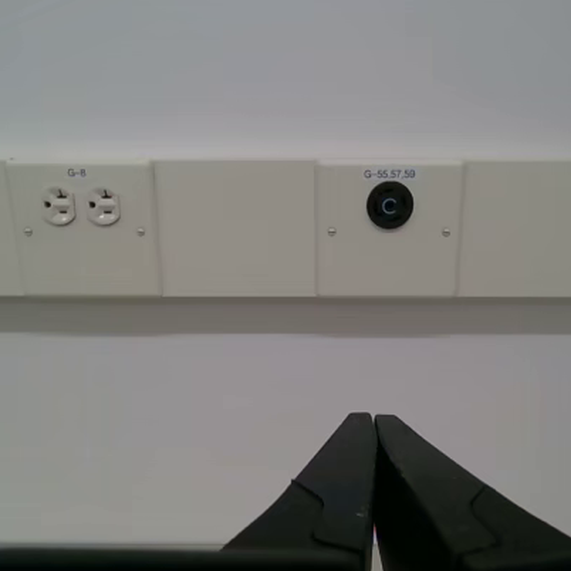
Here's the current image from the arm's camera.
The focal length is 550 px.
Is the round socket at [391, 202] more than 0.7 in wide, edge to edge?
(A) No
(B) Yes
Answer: B
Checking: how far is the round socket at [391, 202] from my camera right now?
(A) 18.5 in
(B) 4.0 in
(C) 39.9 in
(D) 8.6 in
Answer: A
